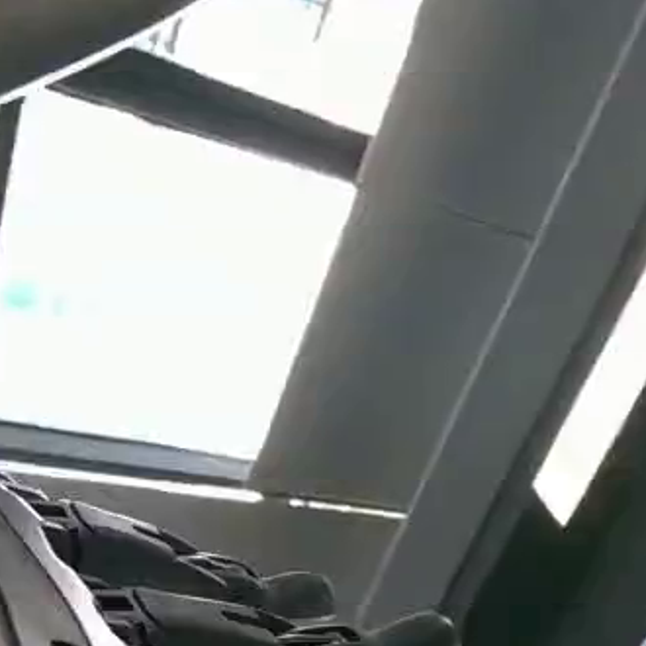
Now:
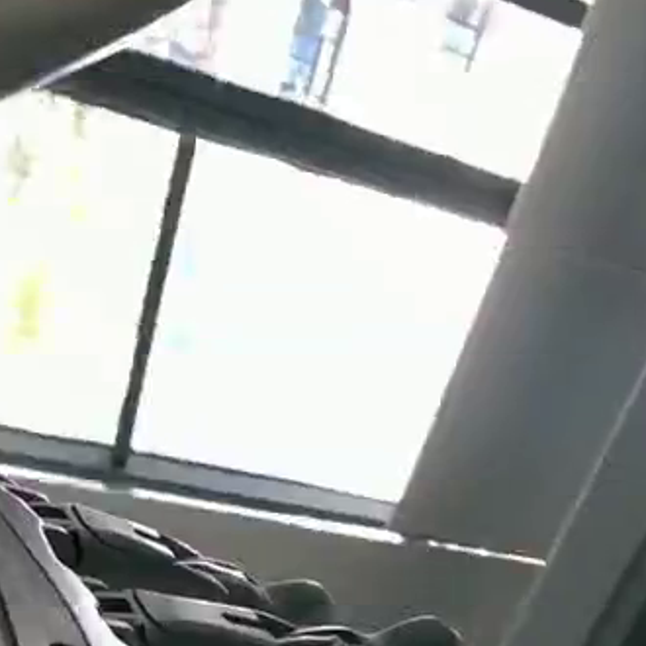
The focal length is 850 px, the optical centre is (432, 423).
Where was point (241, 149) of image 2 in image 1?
[76, 97]
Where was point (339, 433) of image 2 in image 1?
[193, 393]
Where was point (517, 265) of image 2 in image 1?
[368, 221]
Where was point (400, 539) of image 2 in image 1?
[259, 498]
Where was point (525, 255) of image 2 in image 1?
[376, 211]
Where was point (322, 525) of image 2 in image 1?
[176, 487]
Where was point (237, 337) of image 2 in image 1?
[79, 295]
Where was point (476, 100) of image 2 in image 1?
[323, 51]
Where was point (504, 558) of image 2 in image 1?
[366, 514]
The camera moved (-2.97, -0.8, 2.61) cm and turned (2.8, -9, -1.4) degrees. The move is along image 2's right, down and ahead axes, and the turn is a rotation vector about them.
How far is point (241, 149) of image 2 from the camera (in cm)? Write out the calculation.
Match in image 1: (76, 97)
Lens distortion: small
Without the rotation = (76, 97) rotated by (-2.8, 9, 1.4) degrees = (236, 152)
Parallax in x = 236 − 241 = -5 px, too small to triangulate
Depth ≈ 262.1 cm
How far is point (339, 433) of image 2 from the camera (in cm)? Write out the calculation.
Match in image 1: (193, 393)
Lens distortion: small
Without the rotation = (193, 393) rotated by (-2.8, 9, 1.4) degrees = (332, 431)
Parallax in x = 332 − 339 = -7 px, too small to triangulate
Depth ≈ 321.6 cm
